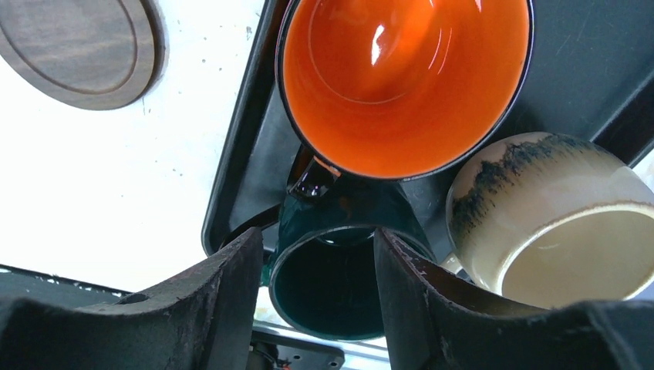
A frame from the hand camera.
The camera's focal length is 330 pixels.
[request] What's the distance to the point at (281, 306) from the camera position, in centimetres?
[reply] 17.5
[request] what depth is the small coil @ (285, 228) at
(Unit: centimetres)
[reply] not in this picture
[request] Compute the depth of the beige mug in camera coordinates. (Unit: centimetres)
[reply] 14.3
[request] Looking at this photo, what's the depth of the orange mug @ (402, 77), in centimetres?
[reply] 18.2
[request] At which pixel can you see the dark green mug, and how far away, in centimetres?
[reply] (327, 289), 20.7 centimeters
